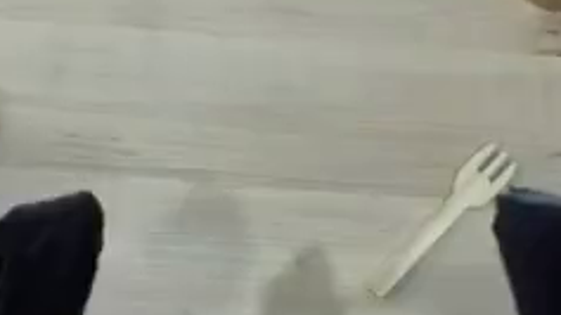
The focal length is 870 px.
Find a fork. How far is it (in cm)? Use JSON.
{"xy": [488, 169], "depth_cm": 50.8}
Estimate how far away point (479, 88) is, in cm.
51.8
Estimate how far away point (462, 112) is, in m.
0.515
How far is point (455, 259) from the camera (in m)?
0.502
